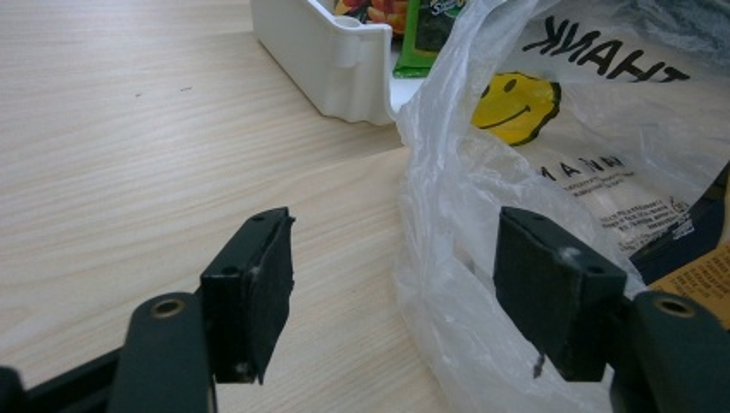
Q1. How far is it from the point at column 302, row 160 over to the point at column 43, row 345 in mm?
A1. 162 millimetres

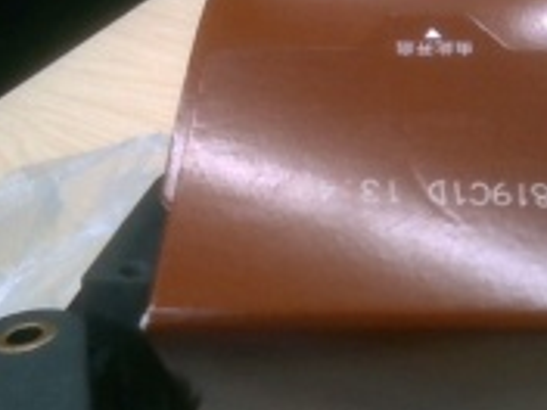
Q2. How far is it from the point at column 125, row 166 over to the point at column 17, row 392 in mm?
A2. 243 millimetres

